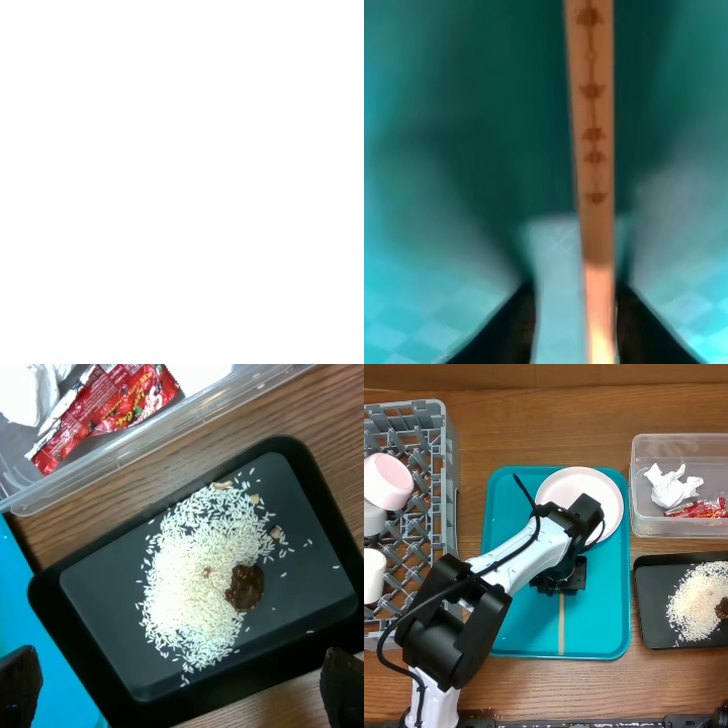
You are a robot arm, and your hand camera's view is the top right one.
The wooden chopstick at pixel (589, 121) lies at roughly 6.6 centimeters from the camera.
From the viewpoint of this photo, the point at (463, 276) is 9.5 centimeters away.
The camera is separated from the point at (647, 132) by 6.9 centimeters.
Along the camera's viewing axis, the point at (390, 159) is 7.7 centimeters out.
From the viewpoint of this photo, the point at (496, 147) is 7.4 centimeters away.
The point at (694, 346) has a depth from the camera of 10.9 centimeters.
The distance between the lens and the point at (386, 339) is 11.4 centimeters.
